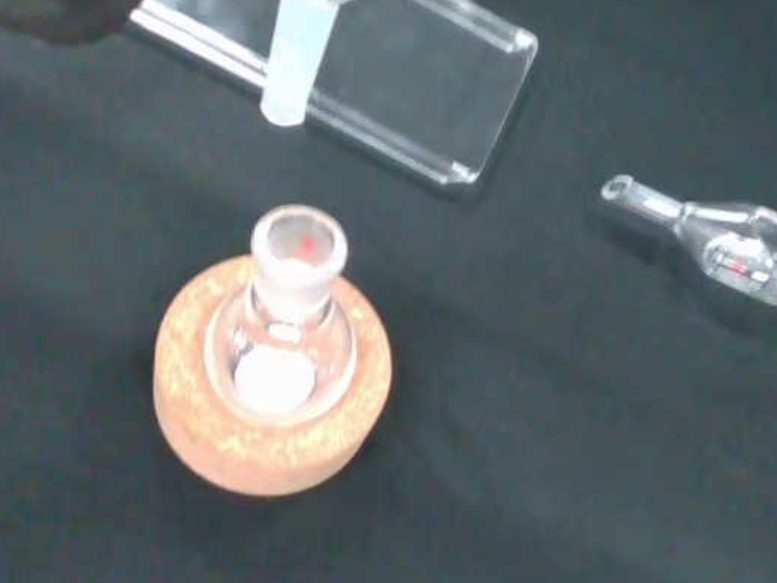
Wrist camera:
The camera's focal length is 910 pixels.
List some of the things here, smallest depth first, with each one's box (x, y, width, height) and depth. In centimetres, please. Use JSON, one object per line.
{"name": "cork ring stand", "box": [154, 256, 238, 240], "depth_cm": 29.4}
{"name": "clear glass pear-shaped flask", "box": [205, 205, 151, 221], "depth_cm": 29.8}

